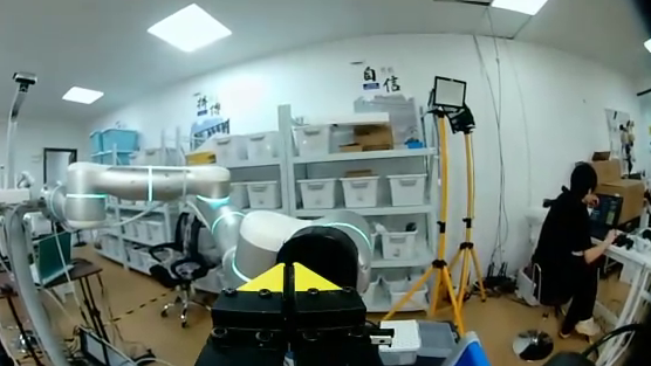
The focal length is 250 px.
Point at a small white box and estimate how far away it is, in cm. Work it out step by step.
Pixel: (317, 192)
Edge pixels: (301, 193), (335, 193)
Apparent span = 335 − 301 = 34 px
Real span ≈ 26.0 cm
Depth = focal length × real span / apparent span = 250 × 26.0 / 34 = 191.2 cm
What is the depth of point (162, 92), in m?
3.14
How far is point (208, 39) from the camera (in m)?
2.07
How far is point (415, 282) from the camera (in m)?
1.72
